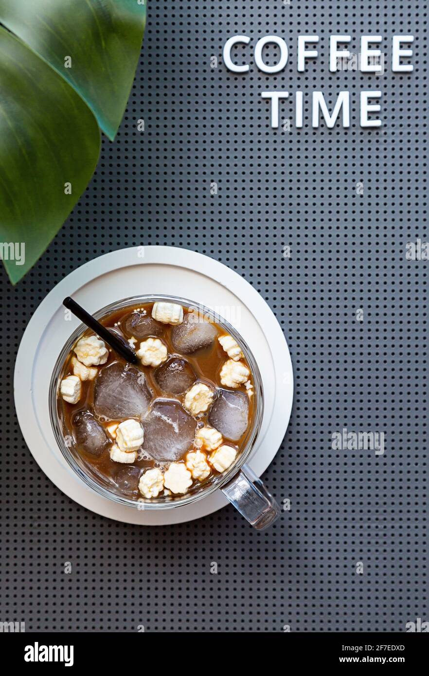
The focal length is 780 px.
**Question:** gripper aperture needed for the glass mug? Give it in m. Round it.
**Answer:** My estimate is 0.12 m.

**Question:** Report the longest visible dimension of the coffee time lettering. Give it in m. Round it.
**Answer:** Looks like 0.09 m.

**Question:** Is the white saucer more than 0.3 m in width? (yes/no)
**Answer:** no

